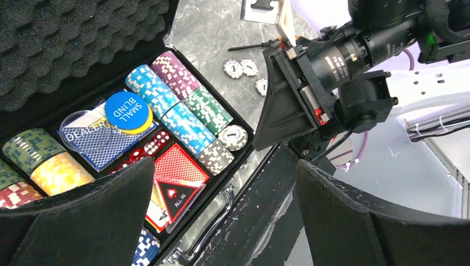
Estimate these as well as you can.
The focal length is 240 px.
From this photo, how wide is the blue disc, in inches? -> 1.9 inches.
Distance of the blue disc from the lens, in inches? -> 11.5 inches.
